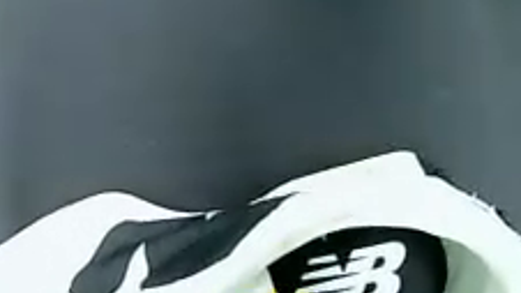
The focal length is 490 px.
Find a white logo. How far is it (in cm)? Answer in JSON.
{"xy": [358, 287], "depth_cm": 20.6}
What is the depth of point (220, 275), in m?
0.160
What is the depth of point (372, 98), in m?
0.254
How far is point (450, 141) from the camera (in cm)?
25.7
